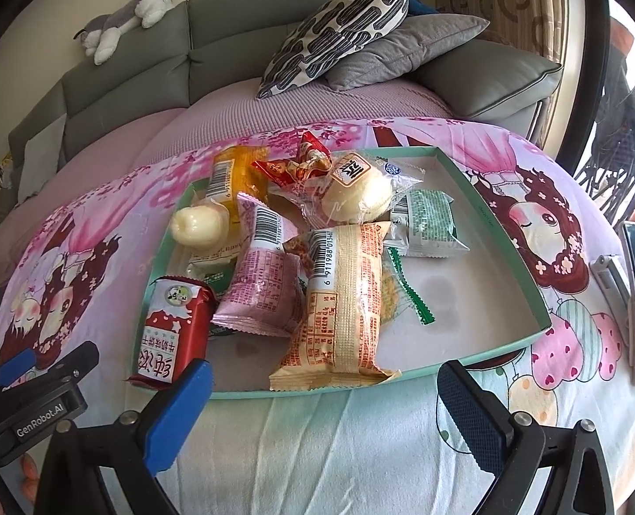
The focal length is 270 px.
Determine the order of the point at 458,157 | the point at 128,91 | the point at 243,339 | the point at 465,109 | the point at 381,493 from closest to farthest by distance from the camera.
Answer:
the point at 381,493
the point at 243,339
the point at 458,157
the point at 465,109
the point at 128,91

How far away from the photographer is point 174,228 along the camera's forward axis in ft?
0.60

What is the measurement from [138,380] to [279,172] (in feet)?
0.67

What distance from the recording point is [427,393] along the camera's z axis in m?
0.14

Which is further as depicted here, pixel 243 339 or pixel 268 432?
pixel 243 339

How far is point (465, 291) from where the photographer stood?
0.18 meters

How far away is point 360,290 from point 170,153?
51.6 cm

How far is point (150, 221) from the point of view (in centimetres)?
30.3

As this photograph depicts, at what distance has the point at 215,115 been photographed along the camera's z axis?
0.52m

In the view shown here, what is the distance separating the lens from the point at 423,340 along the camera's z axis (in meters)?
0.17

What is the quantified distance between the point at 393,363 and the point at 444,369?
2.85 inches

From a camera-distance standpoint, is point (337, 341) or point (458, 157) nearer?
point (337, 341)

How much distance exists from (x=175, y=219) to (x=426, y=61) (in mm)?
623

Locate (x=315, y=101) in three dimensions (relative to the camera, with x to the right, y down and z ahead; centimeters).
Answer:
(-0.5, -31.0, 47.4)

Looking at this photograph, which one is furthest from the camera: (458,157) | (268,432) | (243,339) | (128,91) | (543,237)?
(128,91)

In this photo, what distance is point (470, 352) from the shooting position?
15.5cm

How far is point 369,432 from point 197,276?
0.18 metres

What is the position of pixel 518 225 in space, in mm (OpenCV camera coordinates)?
(208, -39, 224)

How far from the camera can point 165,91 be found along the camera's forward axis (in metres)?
0.80

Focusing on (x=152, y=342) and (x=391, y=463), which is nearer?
(x=391, y=463)

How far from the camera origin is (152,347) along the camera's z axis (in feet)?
0.46

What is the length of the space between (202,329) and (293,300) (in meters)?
0.06

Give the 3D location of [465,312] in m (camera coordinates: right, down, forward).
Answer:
(0.109, 0.039, 0.174)
